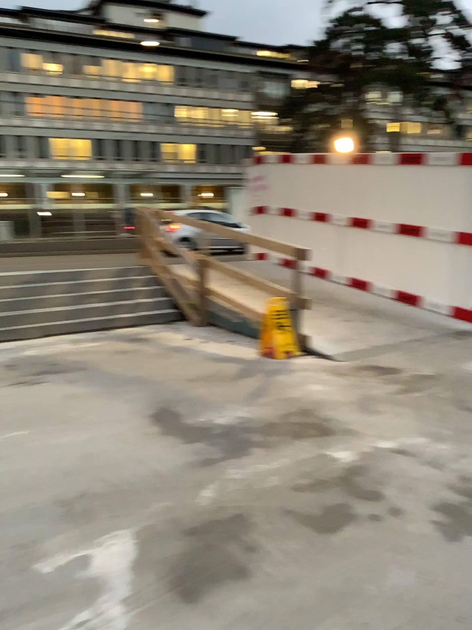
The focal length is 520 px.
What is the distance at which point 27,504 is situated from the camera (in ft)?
8.89

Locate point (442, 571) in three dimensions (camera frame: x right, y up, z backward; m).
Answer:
(0.86, -1.09, -2.16)

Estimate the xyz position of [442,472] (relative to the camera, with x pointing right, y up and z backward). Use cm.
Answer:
(119, -94, -299)

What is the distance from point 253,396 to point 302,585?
2179 millimetres

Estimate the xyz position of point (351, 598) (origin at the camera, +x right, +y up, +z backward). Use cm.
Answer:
(45, -112, -201)

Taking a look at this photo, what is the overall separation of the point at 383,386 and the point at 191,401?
5.32ft

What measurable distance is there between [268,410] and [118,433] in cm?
111

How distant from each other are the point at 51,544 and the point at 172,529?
0.55 metres

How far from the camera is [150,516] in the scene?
8.50 feet

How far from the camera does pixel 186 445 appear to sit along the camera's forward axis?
132 inches

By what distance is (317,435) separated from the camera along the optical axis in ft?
11.4

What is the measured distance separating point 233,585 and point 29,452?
1763 millimetres

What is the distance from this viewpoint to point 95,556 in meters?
2.30

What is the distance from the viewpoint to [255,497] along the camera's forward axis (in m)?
2.74

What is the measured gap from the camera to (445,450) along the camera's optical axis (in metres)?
3.26

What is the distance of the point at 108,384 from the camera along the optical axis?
4.54 meters

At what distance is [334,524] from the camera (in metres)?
2.48
